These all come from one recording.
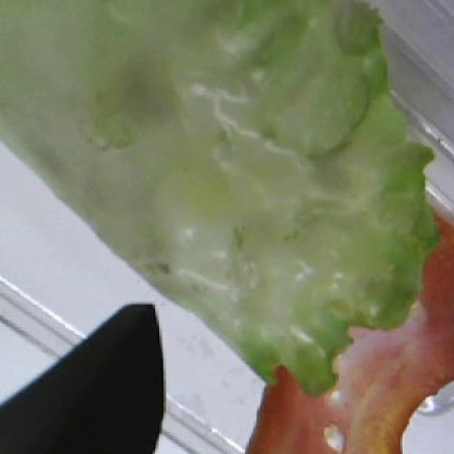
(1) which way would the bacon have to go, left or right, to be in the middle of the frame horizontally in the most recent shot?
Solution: left
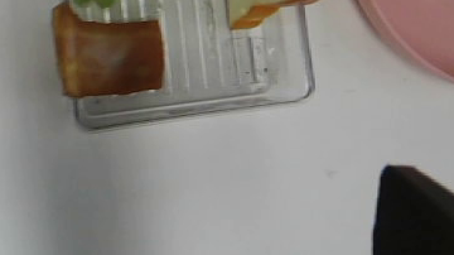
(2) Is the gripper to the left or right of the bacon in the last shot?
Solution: right
